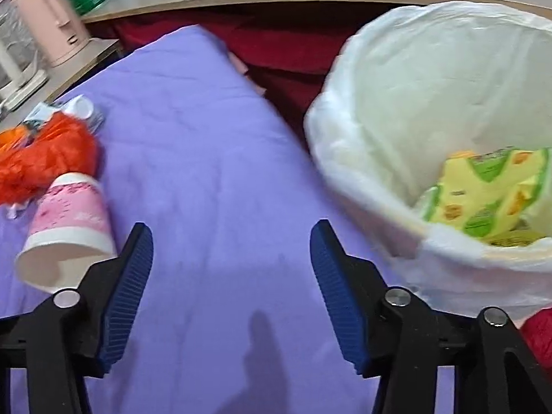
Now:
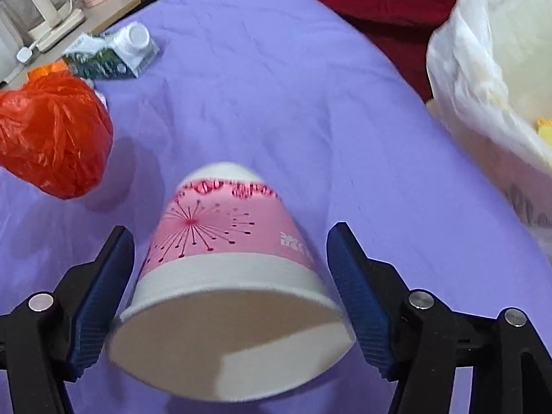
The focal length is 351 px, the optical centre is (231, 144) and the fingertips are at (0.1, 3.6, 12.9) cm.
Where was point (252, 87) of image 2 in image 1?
[167, 153]
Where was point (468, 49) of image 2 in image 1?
[327, 112]
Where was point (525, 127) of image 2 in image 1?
[369, 178]
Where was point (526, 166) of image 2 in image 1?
[370, 212]
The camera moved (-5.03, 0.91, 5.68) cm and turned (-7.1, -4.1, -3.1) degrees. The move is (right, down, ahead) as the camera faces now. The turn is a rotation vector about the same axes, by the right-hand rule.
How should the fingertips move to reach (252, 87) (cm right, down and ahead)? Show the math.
Same point in image 1: (167, 153)
Lens distortion: small
Without the rotation = (167, 153) rotated by (7.1, 4.1, 3.1) degrees = (193, 107)
Shift in x = 193 − 252 = -59 px
Pixels from centre = 193 − 231 = -38 px
Depth = (focal length × move right − pixels from centre × move ahead) ÷ shift = (351 × (-5.03) − (-38) × 5.68) ÷ (-59) = (-1765.53 − (-215.84)) ÷ (-59) = -1549.69 ÷ (-59) = 26.3 cm
Right of the camera = (x − centre x) × depth ÷ focal length = (252 − 231) × 26.3 ÷ 351 = 1.6 cm
Down from the camera = (y − centre y) × depth ÷ focal length = (87 − 144) × 26.3 ÷ 351 = -4.3 cm
Offset = (right, down, depth) − fingertips = (1.6, -4.3, 26.3) − (0.1, 3.6, 12.9) = (1.5, -7.9, 13.4) cm
Between the fingers? no
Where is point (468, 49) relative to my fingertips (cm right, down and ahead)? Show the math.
Same point in image 1: (327, 112)
Lens distortion: too large to triangulate
Estimated depth ≈ 15.8 cm
Right of the camera ≈ 13.2 cm
Down from the camera ≈ -5.3 cm
Offset = (right, down, depth) − fingertips = (13.2, -5.3, 15.8) − (0.1, 3.6, 12.9) = (13.1, -8.9, 2.9) cm
Between the fingers? no
